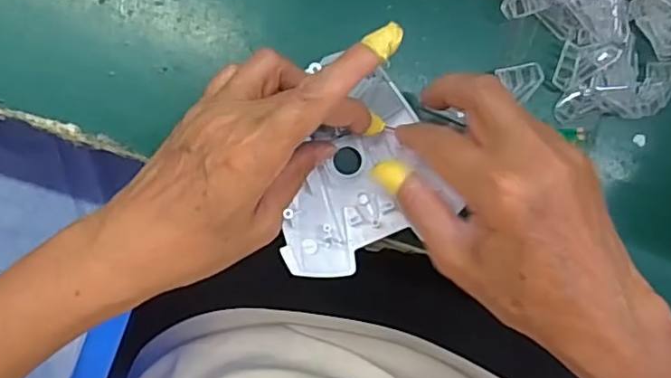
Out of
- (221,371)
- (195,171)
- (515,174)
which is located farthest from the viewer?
(221,371)

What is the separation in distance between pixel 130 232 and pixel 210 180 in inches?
1.69

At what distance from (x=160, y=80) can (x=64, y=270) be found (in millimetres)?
113

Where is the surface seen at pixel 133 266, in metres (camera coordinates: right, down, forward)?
(-0.089, 0.034, 0.267)

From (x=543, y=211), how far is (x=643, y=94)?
0.16m

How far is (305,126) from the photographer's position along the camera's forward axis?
0.26m

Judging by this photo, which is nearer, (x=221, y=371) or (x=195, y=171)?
(x=195, y=171)

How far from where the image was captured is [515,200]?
0.784 feet

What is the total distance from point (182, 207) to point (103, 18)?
12.4cm

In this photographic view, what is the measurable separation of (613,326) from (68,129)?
283 mm

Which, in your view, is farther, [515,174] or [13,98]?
[13,98]

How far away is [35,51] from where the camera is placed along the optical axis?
1.046 ft

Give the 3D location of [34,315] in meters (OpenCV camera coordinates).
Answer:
(-0.131, 0.055, 0.267)

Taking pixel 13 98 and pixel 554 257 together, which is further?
pixel 13 98

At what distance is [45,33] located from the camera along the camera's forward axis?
12.56 inches

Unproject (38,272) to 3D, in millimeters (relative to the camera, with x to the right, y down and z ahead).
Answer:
(-133, 37, 274)

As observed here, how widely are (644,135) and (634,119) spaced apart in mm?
17

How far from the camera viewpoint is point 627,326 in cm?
25.3

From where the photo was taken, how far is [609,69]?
0.35m

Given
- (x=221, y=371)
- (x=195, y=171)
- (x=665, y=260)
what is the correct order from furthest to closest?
(x=221, y=371), (x=665, y=260), (x=195, y=171)

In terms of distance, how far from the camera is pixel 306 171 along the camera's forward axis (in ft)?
1.03

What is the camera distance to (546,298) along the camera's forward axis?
0.25 meters

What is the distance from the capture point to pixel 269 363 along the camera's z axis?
0.42 metres
